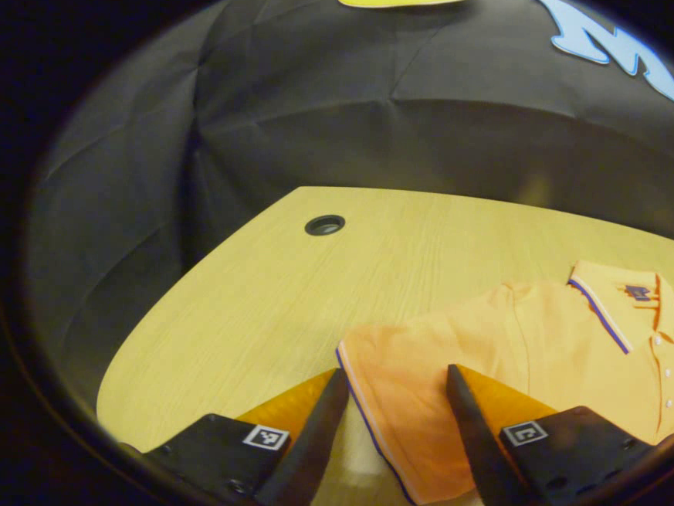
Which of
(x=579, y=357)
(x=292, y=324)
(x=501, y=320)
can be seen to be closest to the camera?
(x=579, y=357)

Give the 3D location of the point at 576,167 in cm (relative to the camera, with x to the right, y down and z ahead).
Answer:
(36.2, -16.7, 22.7)

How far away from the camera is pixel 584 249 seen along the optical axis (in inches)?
7.47

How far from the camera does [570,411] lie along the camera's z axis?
40 mm

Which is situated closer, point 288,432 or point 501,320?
point 288,432

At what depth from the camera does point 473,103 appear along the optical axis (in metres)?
0.271

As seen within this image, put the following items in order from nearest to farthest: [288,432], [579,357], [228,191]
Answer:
1. [288,432]
2. [579,357]
3. [228,191]

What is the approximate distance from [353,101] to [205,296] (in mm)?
411

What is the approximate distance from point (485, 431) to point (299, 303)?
0.592 ft

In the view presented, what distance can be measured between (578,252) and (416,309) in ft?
0.748

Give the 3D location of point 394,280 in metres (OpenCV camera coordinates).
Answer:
(0.051, 0.028, 0.215)

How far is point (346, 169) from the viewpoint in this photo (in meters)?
0.459

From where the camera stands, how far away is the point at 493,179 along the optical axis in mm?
327

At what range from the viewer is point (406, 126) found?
1.153 ft

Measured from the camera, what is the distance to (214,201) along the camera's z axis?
701 mm

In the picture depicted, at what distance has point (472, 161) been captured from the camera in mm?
328

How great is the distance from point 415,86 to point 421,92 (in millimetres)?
16

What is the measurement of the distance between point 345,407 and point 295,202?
0.366m

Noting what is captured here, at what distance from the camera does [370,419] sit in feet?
0.368

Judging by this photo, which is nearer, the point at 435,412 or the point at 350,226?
the point at 435,412

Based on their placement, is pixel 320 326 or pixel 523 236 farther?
pixel 523 236

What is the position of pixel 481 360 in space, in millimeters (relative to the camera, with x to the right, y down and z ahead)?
(92, 83, 129)

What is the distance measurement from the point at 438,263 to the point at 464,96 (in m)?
0.307
